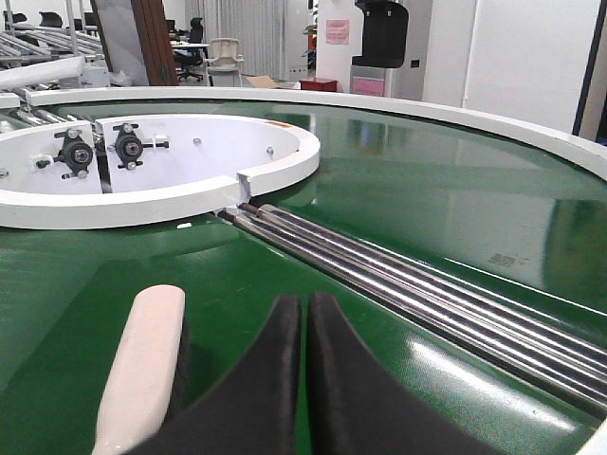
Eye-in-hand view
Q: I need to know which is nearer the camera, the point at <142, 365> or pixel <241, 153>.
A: the point at <142, 365>
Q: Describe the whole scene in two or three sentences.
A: A glossy dark green surface fills most of the view, bordered by curved white rims and crossed by a set of parallel metallic strips. A pale object with a rounded end is at the lower left, and two dark mechanical-looking parts sit by a white rim further back. White panels, a black fixture and a chair are visible in the background.
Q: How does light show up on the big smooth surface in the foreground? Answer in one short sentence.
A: It makes shiny, pale reflections on the surface.
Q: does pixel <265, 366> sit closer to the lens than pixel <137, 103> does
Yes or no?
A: yes
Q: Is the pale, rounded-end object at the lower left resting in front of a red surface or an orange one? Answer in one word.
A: Green
